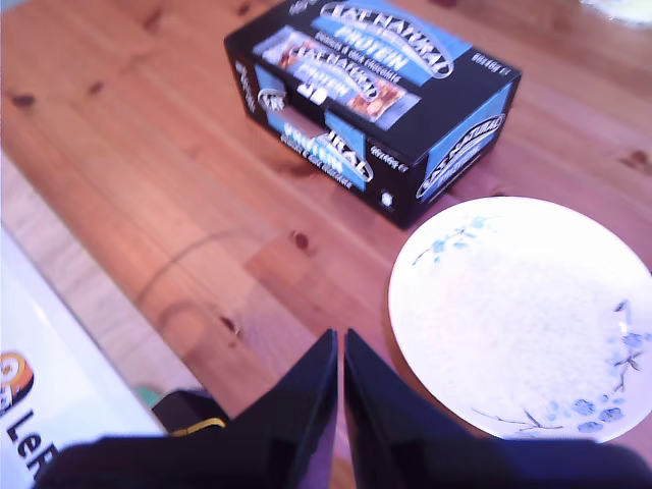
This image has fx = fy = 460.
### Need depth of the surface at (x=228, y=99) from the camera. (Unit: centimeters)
52.3 centimeters

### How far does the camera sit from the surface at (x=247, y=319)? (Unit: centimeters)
37.9 centimeters

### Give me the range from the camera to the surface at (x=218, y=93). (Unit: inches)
20.8 inches

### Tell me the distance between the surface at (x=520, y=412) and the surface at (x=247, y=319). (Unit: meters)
0.215 meters

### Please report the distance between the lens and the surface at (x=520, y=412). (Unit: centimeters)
31.9 centimeters

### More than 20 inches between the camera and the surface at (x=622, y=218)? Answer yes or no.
No

